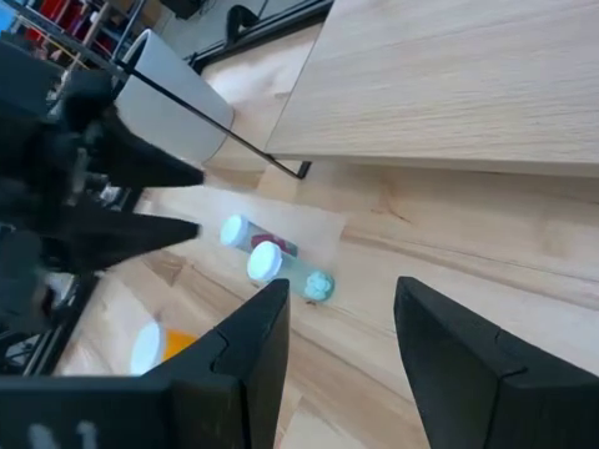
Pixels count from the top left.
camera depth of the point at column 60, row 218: 21.5 cm
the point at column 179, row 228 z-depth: 26.0 cm
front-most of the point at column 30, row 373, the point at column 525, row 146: The point at column 525, row 146
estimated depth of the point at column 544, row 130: 17.6 cm
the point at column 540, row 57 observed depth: 19.0 cm
